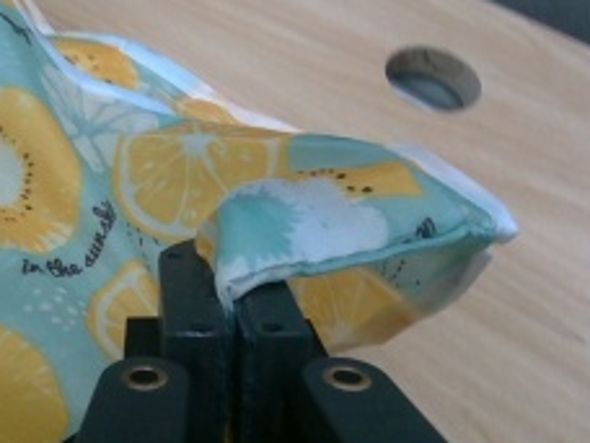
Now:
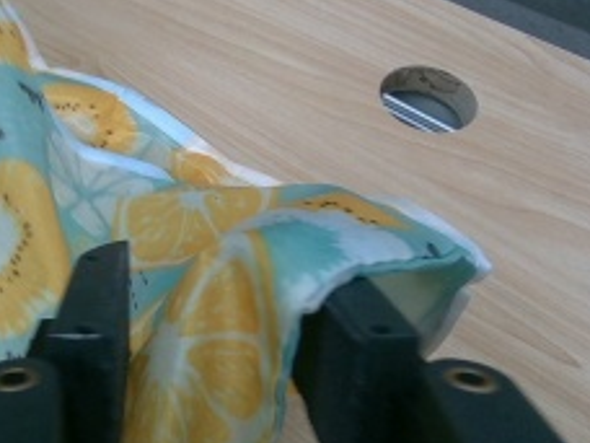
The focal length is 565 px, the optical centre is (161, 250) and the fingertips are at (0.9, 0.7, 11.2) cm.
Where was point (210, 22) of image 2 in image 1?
out of view
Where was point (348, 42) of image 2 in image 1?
[352, 21]
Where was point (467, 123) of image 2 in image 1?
[470, 104]
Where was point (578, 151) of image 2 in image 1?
[579, 134]
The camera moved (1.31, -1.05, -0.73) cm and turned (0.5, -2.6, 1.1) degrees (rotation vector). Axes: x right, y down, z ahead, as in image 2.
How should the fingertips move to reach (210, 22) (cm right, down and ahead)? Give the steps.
Match in image 1: out of view, so can't triangulate
Depth ≈ 32.9 cm
Right of the camera = (x - centre x) * depth / focal length = (210 - 161) * 32.9 / 565 = 2.9 cm
Down from the camera = (y - centre y) * depth / focal length = (22 - 250) * 32.9 / 565 = -13.3 cm
Offset = (right, down, depth) - fingertips = (2.9, -13.3, 32.9) - (0.9, 0.7, 11.2) = (2.0, -14.0, 21.7) cm
Would the fingertips close on that exact spot? no
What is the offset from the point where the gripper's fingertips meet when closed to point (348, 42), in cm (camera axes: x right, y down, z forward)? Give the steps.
Match in image 1: (352, 21)
Lens distortion: small
With the camera's turn undone = (352, 21) rotated by (-0.5, 2.6, -1.1) degrees = (376, 19)
Disparity in x = 376 - 348 = 28 px
Pixels from centre = 376 - 161 = 215 px
Depth = (focal length * move right - pixels from centre * move ahead) / disparity = (565 * 1.31 - 215 * (-0.73)) / 28 = (740.15 - (-156.95)) / 28 = 897.1 / 28 = 32.0 cm
Right of the camera = (x - centre x) * depth / focal length = (348 - 161) * 32.0 / 565 = 10.6 cm
Down from the camera = (y - centre y) * depth / focal length = (42 - 250) * 32.0 / 565 = -11.8 cm
Offset = (right, down, depth) - fingertips = (10.6, -11.8, 32.0) - (0.9, 0.7, 11.2) = (9.7, -12.5, 20.8) cm
Would the fingertips close on that exact spot? no
